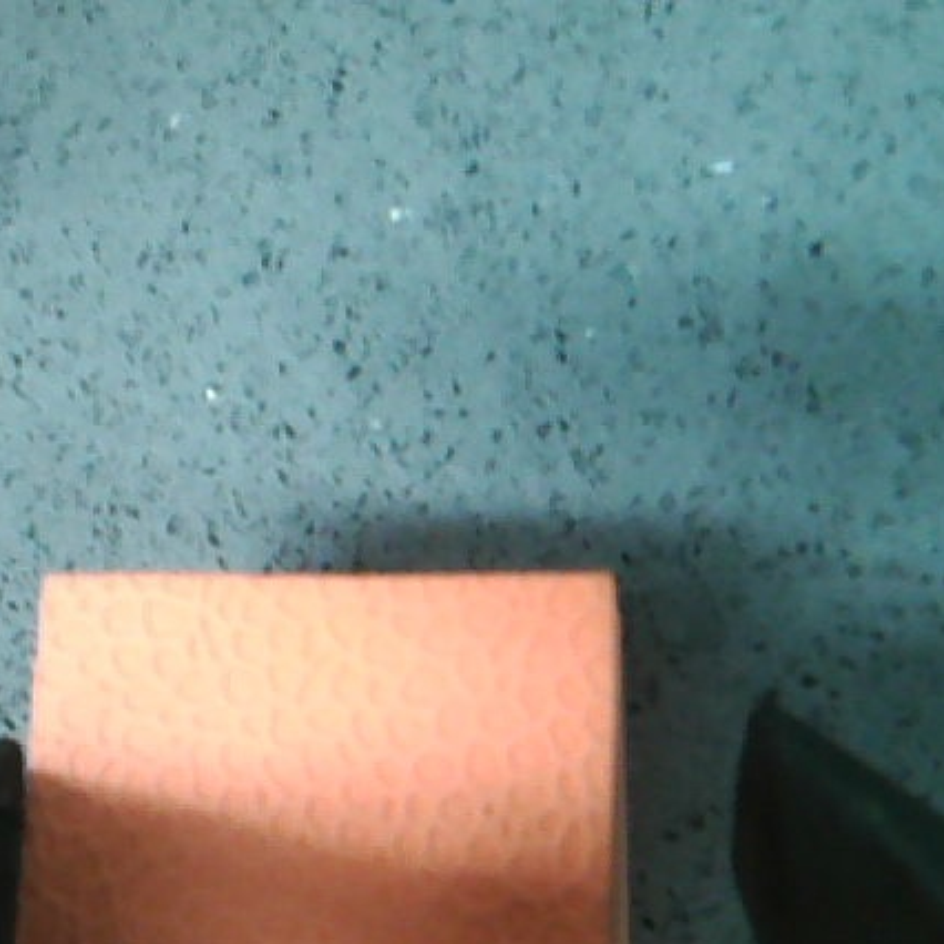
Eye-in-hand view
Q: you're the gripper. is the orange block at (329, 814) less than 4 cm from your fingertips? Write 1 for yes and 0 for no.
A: 1
